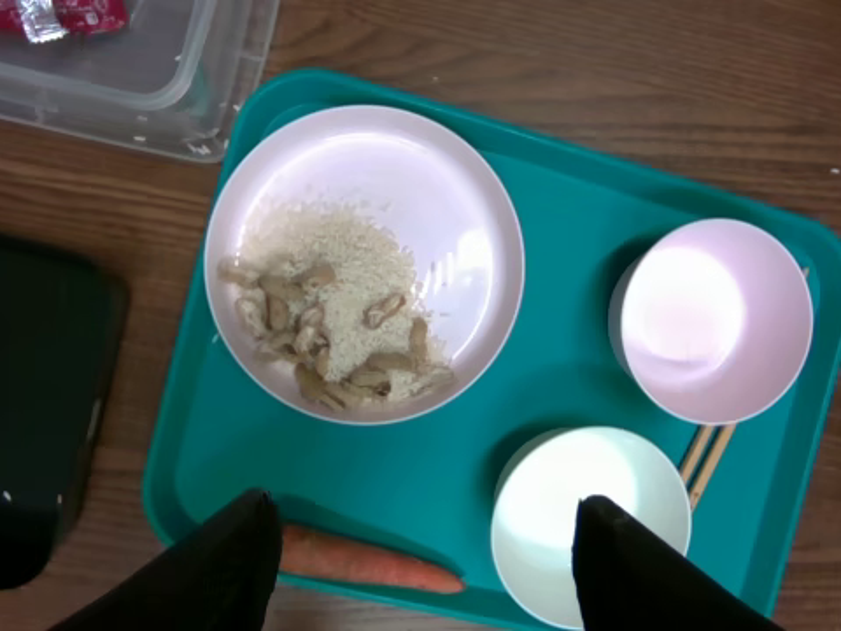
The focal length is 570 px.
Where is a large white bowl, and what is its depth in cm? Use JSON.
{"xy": [363, 155], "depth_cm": 34.2}
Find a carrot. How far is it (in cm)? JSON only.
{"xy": [332, 558], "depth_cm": 33.2}
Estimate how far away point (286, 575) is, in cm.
33.4
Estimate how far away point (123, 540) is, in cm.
34.6
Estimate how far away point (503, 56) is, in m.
0.36
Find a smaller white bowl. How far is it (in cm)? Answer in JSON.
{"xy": [573, 465], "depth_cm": 36.0}
